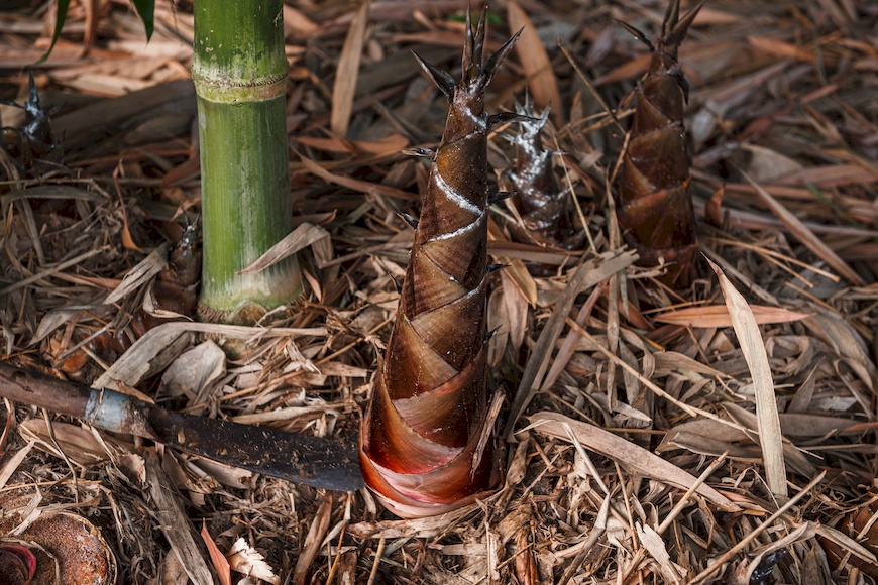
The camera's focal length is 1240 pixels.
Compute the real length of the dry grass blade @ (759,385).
It measures roughly 17.8 centimeters.
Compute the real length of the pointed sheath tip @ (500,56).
It measures roughly 4.5 centimeters.
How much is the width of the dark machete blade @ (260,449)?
I'd put it at 3.5 centimeters.
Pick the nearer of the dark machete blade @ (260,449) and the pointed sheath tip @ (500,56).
Looks like the pointed sheath tip.
